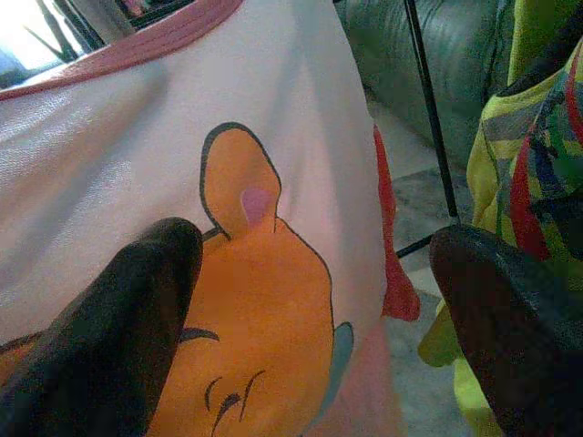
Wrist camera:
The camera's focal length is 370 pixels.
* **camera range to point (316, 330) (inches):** 6.8
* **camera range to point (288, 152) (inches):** 6.5
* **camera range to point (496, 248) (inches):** 3.0
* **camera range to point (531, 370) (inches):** 2.5
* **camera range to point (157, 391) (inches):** 3.0
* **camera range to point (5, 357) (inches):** 3.2
